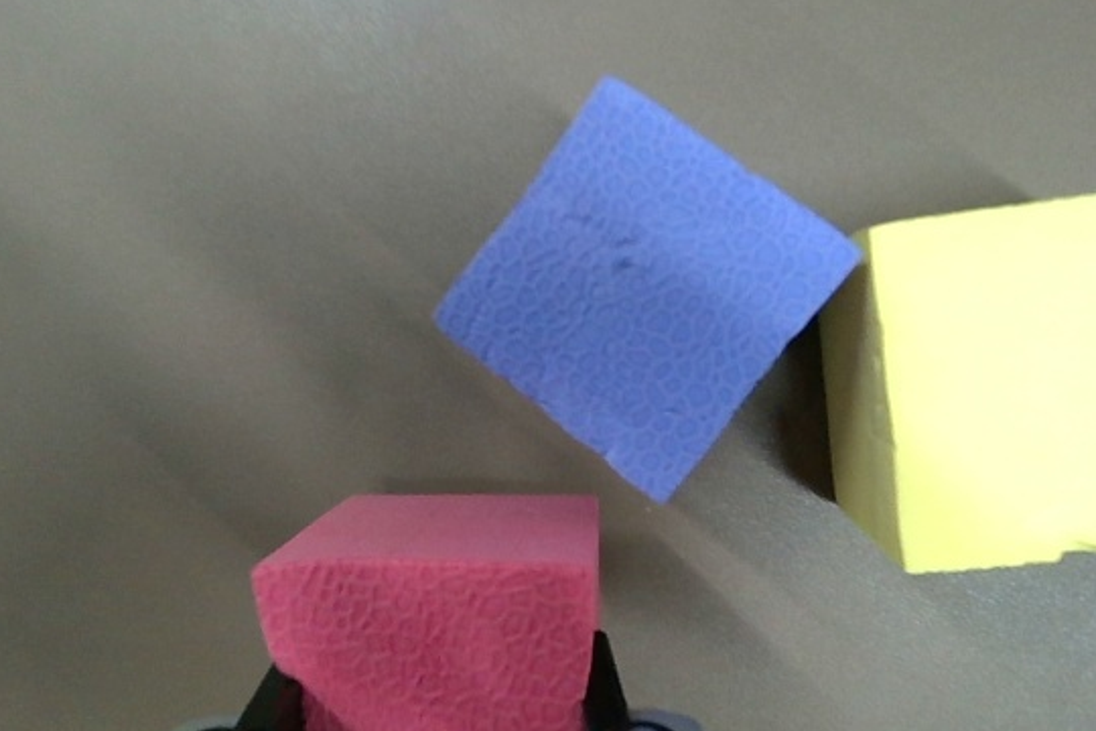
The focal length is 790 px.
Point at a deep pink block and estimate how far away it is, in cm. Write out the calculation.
Position in the image: (435, 618)
Opposite edges: (301, 681), (585, 681)
Apparent size = 585 - 301 = 284 px
Actual size ≈ 4.9 cm
Distance = focal length · actual size / apparent size = 790 · 4.9 / 284 = 13.6 cm
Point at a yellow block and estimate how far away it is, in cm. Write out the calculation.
Position in the image: (985, 334)
Opposite edges: (978, 211), (1006, 566)
Apparent size = √((1006 - 978)² + (566 - 211)²) = 356 px
Actual size ≈ 6.2 cm
Distance = focal length · actual size / apparent size = 790 · 6.2 / 356 = 13.8 cm
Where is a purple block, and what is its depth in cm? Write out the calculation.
Position in the image: (650, 277)
Opposite edges: (553, 415), (736, 162)
Apparent size = √((736 - 553)² + (415 - 162)²) = 312 px
Actual size ≈ 5.7 cm
Distance = focal length · actual size / apparent size = 790 · 5.7 / 312 = 14.4 cm
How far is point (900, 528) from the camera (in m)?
0.14
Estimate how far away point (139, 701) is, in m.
0.24
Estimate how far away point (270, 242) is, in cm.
22.8
